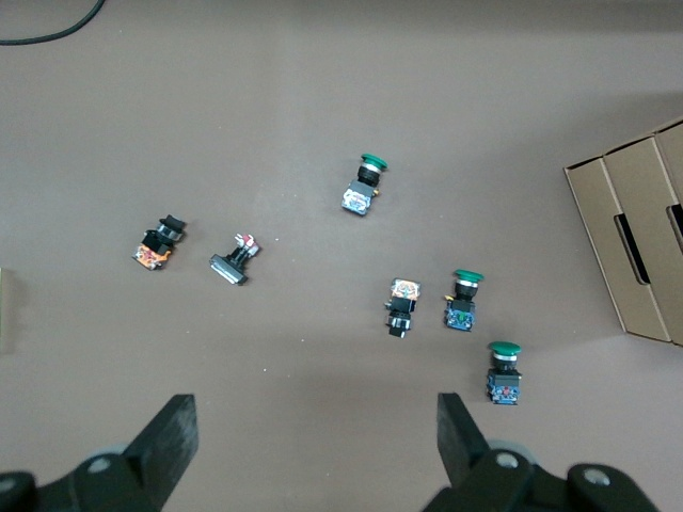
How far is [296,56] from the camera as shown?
580mm

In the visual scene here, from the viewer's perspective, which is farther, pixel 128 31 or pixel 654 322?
pixel 128 31

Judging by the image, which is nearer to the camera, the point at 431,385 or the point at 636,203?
the point at 636,203

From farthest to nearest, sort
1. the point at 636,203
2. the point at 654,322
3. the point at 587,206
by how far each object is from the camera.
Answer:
1. the point at 587,206
2. the point at 654,322
3. the point at 636,203

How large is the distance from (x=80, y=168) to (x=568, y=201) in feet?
2.267

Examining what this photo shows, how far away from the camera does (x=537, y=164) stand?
567 millimetres

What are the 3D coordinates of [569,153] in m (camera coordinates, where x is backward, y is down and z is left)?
(-0.565, -0.144, -0.311)

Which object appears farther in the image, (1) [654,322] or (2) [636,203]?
(1) [654,322]

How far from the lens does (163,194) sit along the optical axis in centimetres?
58.5

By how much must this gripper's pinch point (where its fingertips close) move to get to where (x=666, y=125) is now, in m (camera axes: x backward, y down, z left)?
(-0.222, -0.185, -0.315)

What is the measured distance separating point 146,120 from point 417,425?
1.892ft

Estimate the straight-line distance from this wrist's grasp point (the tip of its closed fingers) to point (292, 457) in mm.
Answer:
472

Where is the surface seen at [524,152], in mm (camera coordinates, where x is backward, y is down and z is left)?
(-568, -146, -249)

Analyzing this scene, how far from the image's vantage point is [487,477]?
0.099 metres

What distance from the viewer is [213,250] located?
582 mm

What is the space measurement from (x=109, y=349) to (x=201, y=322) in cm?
14.0

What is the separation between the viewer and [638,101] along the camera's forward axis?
563 mm

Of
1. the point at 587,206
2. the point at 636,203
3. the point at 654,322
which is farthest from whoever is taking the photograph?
the point at 587,206

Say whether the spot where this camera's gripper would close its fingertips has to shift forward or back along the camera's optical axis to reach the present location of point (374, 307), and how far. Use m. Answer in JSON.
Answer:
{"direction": "forward", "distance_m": 0.410}

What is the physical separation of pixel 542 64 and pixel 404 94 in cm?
19.5

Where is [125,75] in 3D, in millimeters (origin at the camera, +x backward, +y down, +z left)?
(-589, -263, 315)

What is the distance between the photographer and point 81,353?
588 mm

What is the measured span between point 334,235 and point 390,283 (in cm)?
10.2

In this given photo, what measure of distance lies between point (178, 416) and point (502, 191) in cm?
53.2

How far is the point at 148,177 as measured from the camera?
586 mm

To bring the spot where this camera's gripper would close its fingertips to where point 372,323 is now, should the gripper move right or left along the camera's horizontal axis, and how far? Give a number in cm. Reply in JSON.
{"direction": "right", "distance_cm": 5.1}

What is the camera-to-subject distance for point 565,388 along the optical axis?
0.563m
